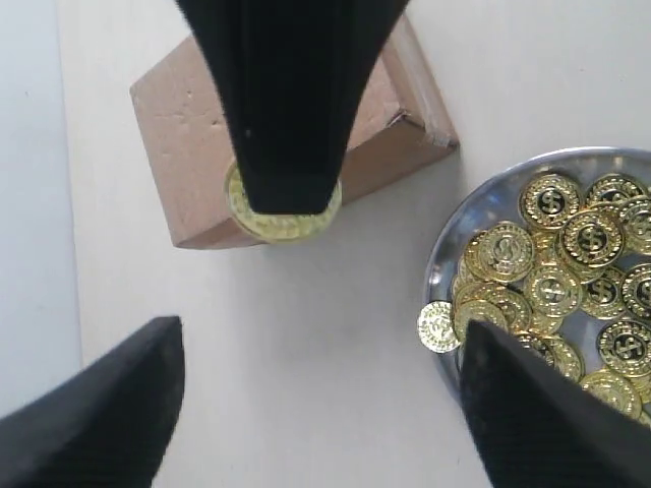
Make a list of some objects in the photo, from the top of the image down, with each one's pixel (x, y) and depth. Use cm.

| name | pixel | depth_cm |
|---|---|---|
| brown cardboard box | [402, 125] | 27.0 |
| round metal plate | [496, 200] | 33.3 |

